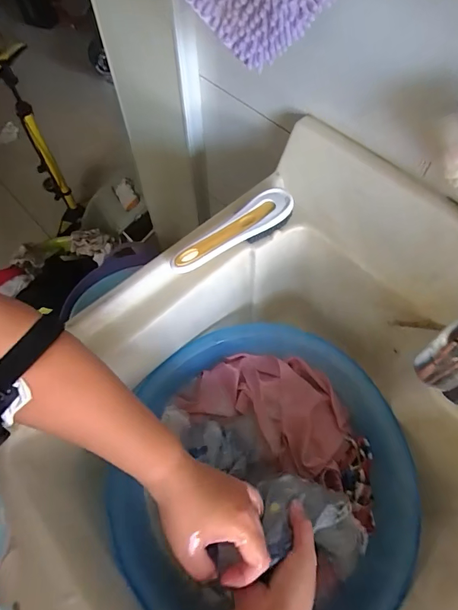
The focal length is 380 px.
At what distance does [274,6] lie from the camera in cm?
35.4

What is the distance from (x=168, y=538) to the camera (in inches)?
13.83

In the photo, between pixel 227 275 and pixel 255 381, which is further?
pixel 255 381

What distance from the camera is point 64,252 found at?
1.340m

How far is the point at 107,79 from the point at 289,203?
6.099ft

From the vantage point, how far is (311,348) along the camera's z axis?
0.562m

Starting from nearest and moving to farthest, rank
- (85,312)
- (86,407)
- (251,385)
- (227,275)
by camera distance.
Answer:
(86,407)
(85,312)
(227,275)
(251,385)

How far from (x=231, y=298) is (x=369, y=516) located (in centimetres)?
33.2

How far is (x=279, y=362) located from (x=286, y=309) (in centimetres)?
10.0

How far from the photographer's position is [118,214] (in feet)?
4.327

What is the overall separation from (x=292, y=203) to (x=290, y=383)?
0.865ft

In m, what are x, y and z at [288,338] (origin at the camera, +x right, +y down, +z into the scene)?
(0.087, 0.046, 0.565)

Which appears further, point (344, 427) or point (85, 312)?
point (344, 427)

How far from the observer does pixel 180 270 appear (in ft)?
1.572

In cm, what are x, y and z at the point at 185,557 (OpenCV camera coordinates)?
(-3.5, 20.9, 34.8)

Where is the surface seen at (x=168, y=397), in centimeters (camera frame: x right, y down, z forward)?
(-8.6, 13.0, 57.6)

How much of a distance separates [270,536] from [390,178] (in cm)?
43.4

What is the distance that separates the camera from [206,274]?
0.496 m

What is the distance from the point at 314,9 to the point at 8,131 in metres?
1.982

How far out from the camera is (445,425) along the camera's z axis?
0.457m

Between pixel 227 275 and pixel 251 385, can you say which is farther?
pixel 251 385

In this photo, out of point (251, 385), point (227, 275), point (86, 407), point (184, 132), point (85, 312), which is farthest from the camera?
point (184, 132)

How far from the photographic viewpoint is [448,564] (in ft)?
1.365
